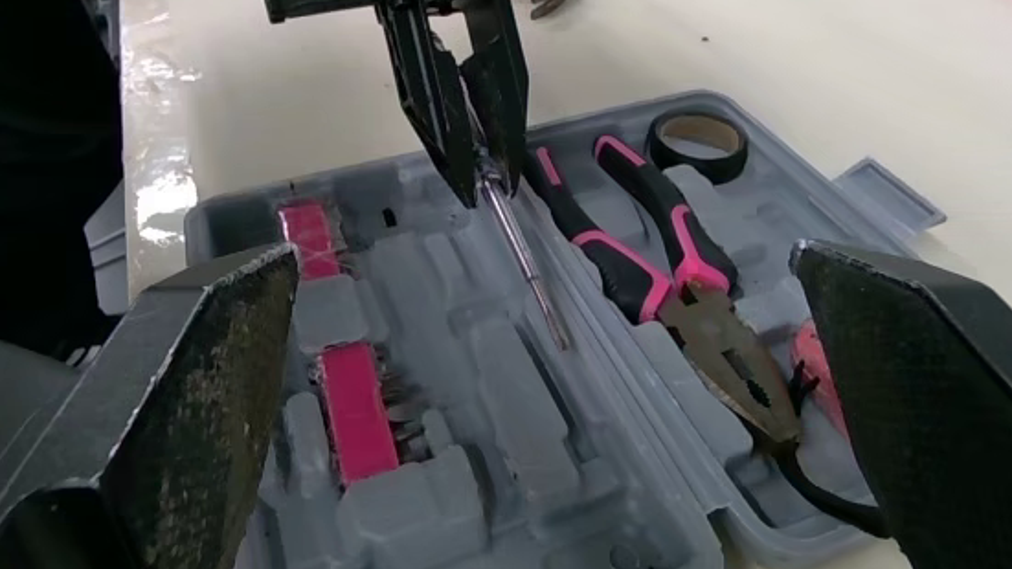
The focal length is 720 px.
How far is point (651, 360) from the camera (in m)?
0.228
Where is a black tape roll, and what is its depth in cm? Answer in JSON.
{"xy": [695, 129], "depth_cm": 31.6}
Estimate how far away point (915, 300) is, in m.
0.074
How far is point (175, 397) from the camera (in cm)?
6.5
